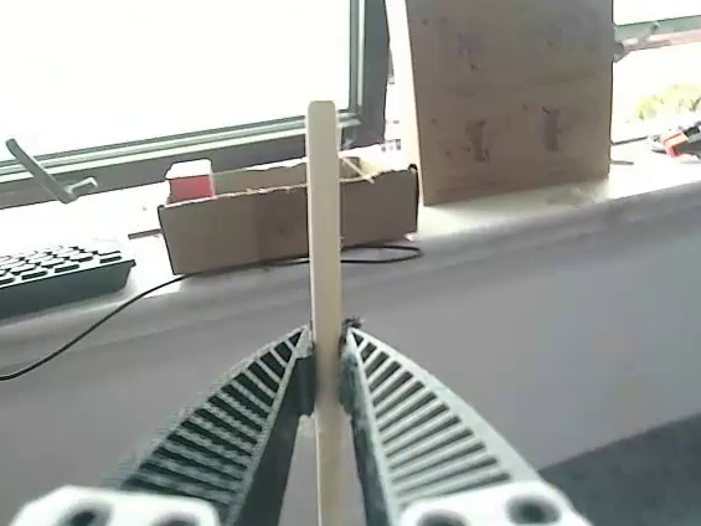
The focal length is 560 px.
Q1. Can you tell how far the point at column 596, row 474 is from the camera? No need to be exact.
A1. 22in

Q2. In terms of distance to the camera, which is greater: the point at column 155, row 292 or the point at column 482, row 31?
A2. The point at column 482, row 31

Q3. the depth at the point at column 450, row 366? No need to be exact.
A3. 20in

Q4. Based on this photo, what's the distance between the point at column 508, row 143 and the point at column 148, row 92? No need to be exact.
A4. 18in

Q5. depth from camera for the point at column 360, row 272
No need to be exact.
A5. 17in

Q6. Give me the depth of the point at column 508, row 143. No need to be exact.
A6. 20in

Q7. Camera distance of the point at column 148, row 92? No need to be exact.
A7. 28in

